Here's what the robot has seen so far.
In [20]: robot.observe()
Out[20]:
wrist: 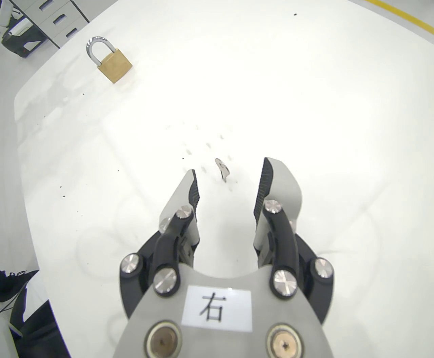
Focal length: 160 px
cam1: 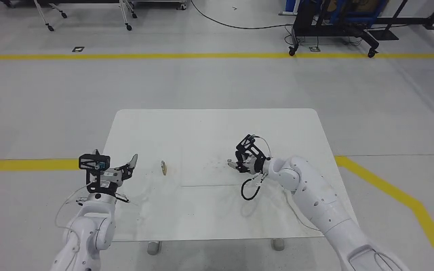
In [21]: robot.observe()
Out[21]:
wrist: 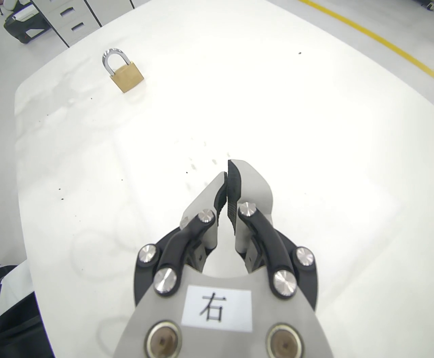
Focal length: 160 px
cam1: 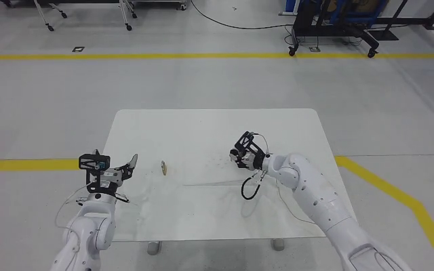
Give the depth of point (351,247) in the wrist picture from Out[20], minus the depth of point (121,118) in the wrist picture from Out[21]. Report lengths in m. -0.134
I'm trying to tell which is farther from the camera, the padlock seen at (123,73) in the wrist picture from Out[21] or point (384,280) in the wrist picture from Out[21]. padlock seen at (123,73) in the wrist picture from Out[21]
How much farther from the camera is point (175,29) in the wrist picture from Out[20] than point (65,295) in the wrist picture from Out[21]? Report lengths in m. 0.095
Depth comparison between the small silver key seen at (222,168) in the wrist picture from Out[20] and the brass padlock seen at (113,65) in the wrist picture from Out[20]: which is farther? brass padlock
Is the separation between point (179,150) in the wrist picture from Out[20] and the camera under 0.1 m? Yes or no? no
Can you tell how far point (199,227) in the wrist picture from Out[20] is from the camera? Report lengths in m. 0.162
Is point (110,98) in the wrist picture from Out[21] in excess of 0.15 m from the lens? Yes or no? yes
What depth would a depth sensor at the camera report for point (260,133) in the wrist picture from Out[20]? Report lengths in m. 0.176
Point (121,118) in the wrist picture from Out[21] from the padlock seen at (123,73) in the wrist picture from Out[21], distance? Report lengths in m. 0.074
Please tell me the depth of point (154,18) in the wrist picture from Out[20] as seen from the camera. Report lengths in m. 0.304
